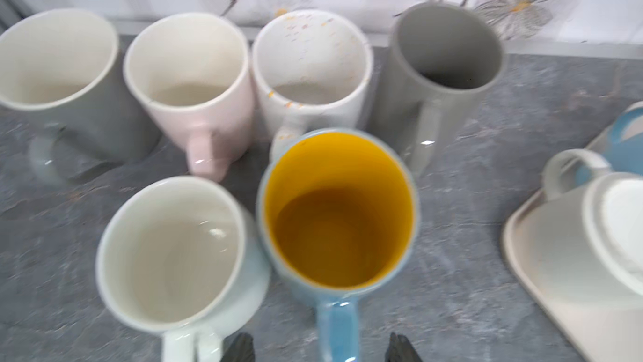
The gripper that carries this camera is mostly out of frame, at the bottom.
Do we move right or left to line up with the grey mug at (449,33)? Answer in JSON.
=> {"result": "right"}
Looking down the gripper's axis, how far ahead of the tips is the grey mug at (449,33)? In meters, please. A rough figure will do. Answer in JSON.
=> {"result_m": 0.19}
